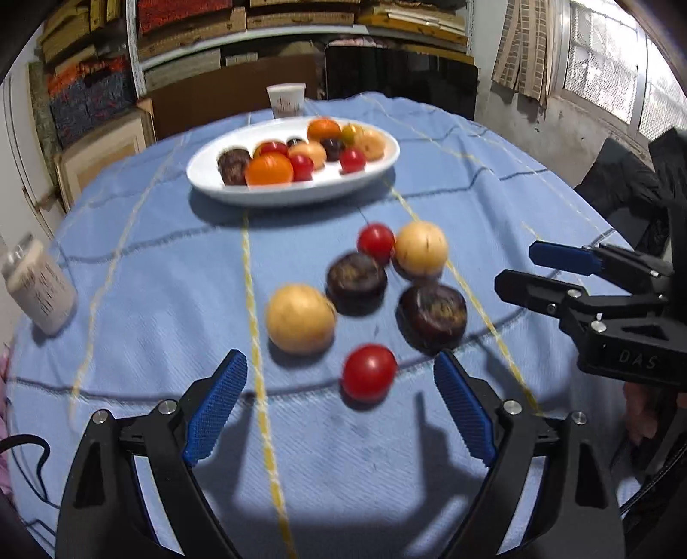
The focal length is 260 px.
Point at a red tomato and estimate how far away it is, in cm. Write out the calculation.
Pixel: (370, 367)
Edge pixels: (344, 364), (393, 380)
Apparent size = sqrt((393 - 344)^2 + (380 - 364)^2) = 52 px
True size ≈ 2.5 cm
Distance from the camera = focal length * true size / apparent size = 260 * 2.5 / 52 = 12.5 cm
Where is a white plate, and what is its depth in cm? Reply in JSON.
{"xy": [327, 183], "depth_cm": 20.7}
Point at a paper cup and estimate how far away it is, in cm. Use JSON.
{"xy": [287, 97], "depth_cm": 37.8}
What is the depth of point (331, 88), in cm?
102.5
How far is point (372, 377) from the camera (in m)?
0.119
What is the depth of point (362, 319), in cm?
16.9
